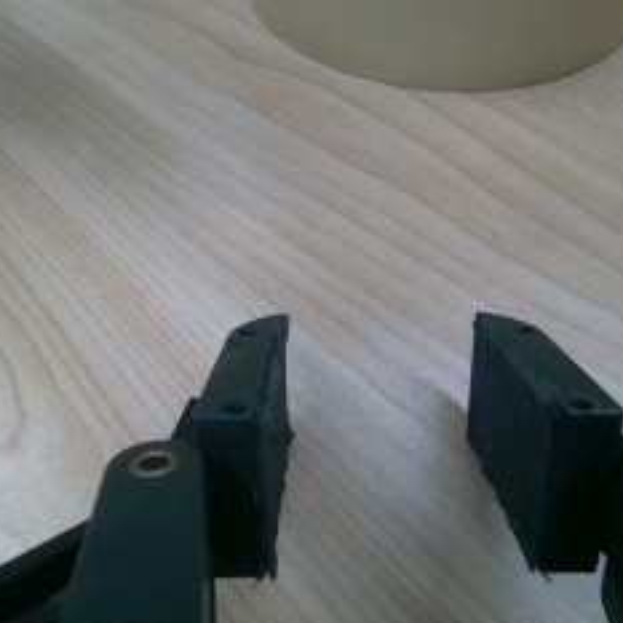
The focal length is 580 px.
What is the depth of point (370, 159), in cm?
14.8
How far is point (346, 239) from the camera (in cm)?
13.4
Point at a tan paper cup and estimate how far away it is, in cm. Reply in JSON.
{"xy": [413, 44], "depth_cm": 15.2}
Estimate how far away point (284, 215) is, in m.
0.138
